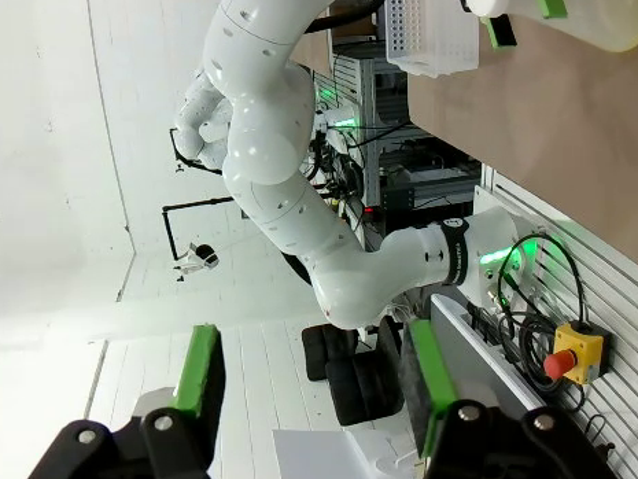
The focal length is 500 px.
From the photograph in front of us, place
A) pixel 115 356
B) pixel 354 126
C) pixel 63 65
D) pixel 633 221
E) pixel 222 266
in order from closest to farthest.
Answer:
pixel 633 221
pixel 354 126
pixel 115 356
pixel 63 65
pixel 222 266

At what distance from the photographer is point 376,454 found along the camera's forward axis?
1.310 meters

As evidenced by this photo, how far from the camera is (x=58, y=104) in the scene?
11.678ft

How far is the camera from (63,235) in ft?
13.184

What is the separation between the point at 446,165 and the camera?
2.431m

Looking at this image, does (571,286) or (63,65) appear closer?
(571,286)

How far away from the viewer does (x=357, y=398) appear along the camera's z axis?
267.0 centimetres

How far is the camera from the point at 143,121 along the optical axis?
149.82 inches

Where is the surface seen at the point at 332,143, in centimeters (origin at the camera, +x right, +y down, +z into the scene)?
(6.1, -41.4, 212.3)

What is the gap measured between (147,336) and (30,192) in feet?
5.779

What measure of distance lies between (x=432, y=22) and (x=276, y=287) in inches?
132.34

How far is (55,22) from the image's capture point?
3.275m

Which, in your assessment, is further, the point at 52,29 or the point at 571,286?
the point at 52,29

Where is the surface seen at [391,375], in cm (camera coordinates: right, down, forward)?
(41.1, 76.0, 270.0)

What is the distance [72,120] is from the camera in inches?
143.46

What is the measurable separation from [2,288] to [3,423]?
170.5 cm

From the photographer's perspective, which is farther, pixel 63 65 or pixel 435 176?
pixel 63 65

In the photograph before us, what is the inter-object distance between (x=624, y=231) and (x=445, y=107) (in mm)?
450

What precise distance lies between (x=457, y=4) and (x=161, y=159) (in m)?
3.689

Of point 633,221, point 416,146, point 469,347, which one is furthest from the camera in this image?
point 416,146

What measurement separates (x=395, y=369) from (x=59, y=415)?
197.3cm

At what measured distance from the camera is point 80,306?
11.667ft

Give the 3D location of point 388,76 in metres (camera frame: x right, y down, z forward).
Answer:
(0.288, -0.655, 1.921)
